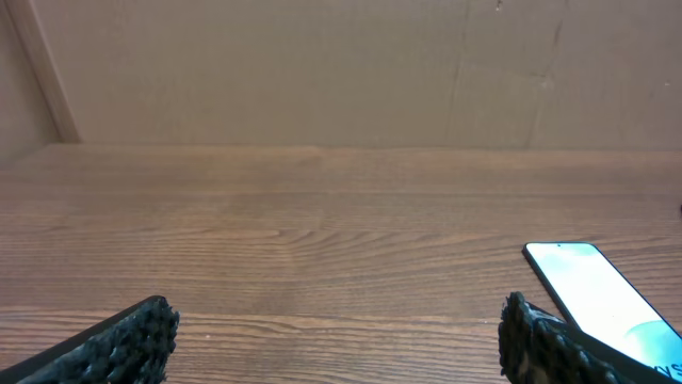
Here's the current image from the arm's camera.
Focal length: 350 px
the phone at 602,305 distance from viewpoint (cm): 29.6
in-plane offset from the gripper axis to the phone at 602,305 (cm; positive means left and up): [-22.5, -14.6]
